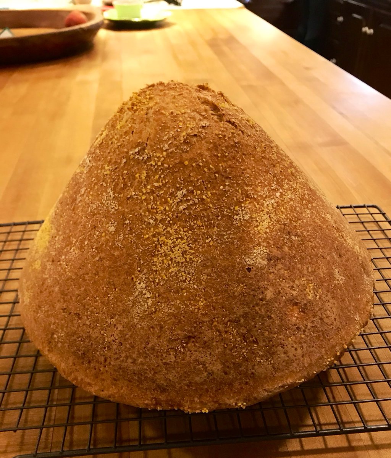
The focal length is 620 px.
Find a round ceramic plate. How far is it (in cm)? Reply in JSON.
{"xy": [135, 20], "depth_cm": 186.1}
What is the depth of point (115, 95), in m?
1.388
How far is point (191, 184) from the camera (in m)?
0.754
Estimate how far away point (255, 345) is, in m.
0.753
